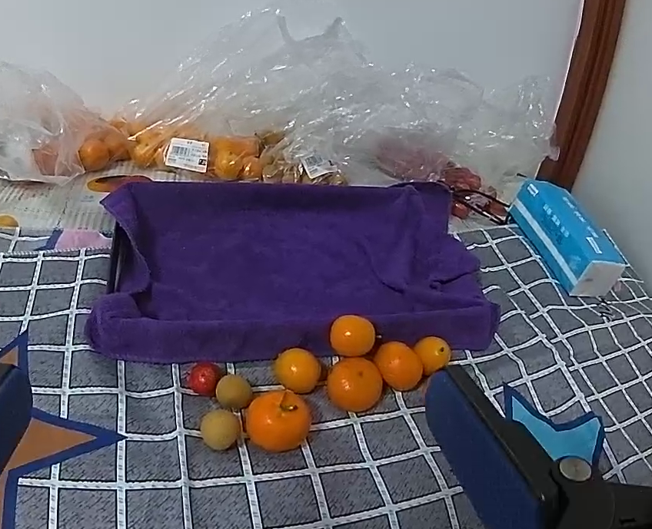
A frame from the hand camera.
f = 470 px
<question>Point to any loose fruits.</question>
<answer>(295, 368)</answer>
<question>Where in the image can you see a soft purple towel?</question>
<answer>(284, 262)</answer>
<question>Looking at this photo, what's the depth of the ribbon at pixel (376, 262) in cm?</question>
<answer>Not visible.</answer>
